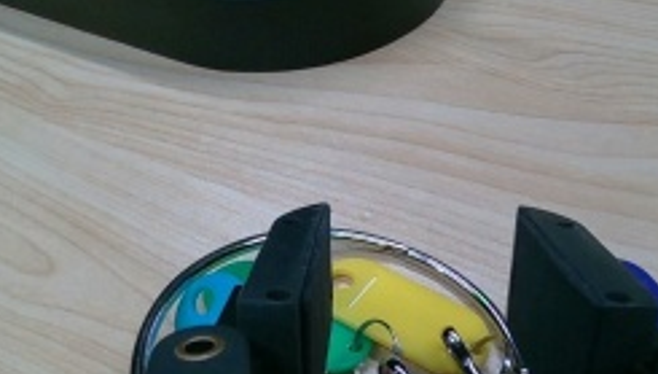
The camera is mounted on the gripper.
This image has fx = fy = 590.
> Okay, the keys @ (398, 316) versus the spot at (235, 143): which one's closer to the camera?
The keys @ (398, 316), it seems.
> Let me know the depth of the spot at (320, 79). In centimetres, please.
I'd say 22.0 centimetres.
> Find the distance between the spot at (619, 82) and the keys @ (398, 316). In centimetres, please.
Approximately 12.9 centimetres.
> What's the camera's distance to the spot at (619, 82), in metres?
Roughly 0.205 metres.
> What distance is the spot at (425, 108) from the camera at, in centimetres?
20.4 centimetres, roughly.
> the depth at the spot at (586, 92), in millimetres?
I'd estimate 202 millimetres.
